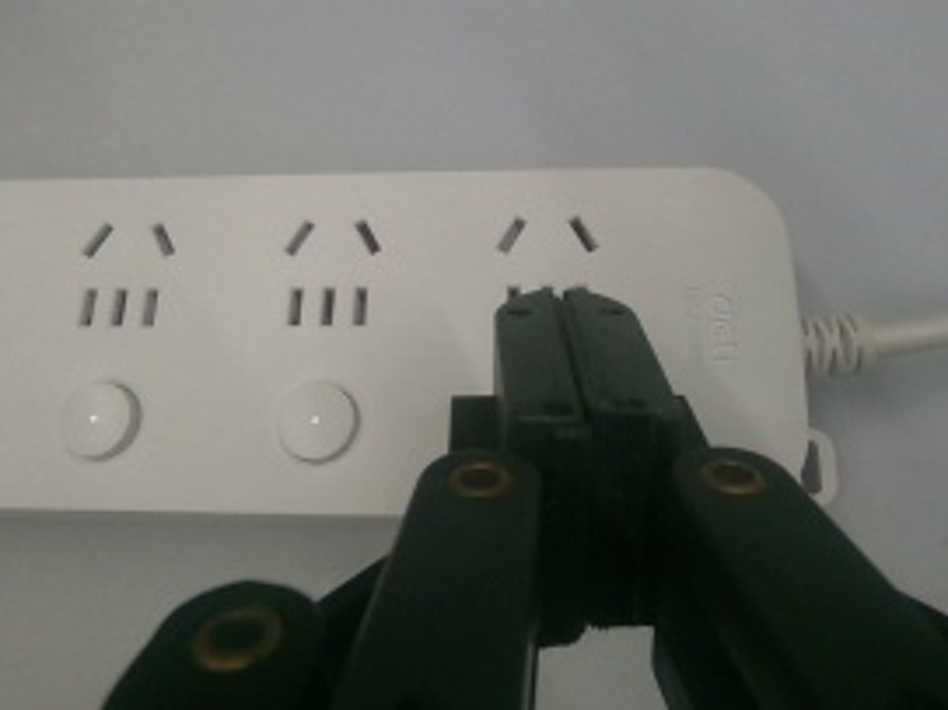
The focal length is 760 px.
Q: Is the round button at (320, 410)'s width bigger than 3 cm?
[A] No [B] Yes
A: [A]
Q: What's the 3D distance the round button at (320, 410) to the power strip at (113, 344)?
[A] 9 cm [B] 20 cm [C] 4 cm
A: [C]
Q: In this picture, how far from the camera is the power strip?
[A] 15 cm [B] 7 cm [C] 30 cm
A: [A]
